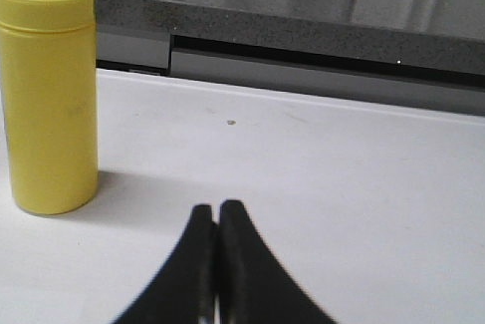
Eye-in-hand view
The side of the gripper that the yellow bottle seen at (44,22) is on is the left.
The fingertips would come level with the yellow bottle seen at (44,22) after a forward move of 19 centimetres.
